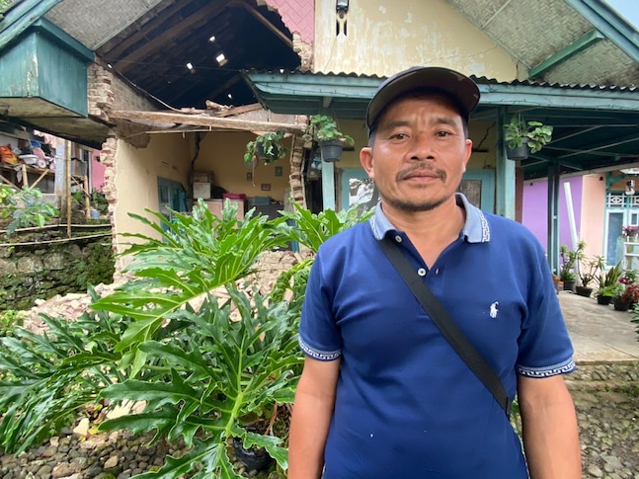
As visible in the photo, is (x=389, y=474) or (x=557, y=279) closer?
(x=389, y=474)

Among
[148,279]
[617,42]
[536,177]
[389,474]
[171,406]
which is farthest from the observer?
[536,177]

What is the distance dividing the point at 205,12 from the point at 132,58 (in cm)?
144

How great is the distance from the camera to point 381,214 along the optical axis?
1187 mm

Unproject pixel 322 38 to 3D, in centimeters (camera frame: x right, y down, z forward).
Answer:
(4, -290, 536)

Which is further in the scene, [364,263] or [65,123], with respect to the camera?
[65,123]

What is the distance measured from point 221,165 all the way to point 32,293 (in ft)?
15.2

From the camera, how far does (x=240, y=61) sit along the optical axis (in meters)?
8.56

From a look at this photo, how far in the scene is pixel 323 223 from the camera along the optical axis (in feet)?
8.16

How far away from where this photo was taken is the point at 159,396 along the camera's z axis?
5.47ft

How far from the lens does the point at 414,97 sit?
1.10 metres

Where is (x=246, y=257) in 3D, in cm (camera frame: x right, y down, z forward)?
(-45, 11, 229)

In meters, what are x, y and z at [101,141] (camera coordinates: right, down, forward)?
(-4.32, -1.93, 7.37)

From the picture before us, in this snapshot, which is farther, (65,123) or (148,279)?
(65,123)

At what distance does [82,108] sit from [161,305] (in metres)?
5.07

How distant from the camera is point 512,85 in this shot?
4096 mm

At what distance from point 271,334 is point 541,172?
8913mm

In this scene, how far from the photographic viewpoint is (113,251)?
252 inches

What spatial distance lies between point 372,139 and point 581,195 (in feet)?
38.5

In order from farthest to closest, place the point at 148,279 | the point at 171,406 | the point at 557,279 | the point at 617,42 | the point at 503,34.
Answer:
the point at 557,279 → the point at 503,34 → the point at 617,42 → the point at 148,279 → the point at 171,406

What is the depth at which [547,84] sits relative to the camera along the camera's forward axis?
162 inches

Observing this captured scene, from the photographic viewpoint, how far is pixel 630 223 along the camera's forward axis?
35.1ft

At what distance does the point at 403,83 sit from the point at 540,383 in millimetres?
959
